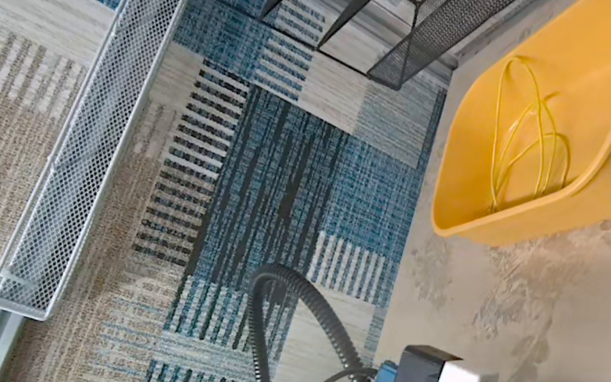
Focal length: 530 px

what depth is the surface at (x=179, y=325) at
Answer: Around 71.3 cm
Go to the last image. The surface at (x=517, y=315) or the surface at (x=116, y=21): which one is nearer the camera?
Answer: The surface at (x=517, y=315)
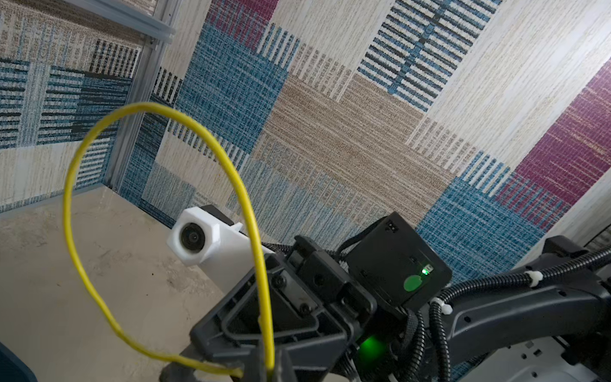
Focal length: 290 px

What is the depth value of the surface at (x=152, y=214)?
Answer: Around 74.6 cm
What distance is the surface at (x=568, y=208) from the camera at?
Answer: Around 62.1 cm
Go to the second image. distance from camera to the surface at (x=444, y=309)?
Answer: Around 25.6 cm
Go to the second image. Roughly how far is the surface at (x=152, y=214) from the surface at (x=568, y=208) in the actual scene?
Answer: Around 93.2 cm
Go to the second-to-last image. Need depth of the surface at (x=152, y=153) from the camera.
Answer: Around 74.2 cm
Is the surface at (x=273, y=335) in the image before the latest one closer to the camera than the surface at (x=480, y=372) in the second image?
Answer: No
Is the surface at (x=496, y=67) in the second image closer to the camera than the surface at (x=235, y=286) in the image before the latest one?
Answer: Yes
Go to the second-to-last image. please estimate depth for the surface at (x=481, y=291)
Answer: Around 49.0 cm
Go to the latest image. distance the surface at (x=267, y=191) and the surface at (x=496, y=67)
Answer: Around 49.5 cm
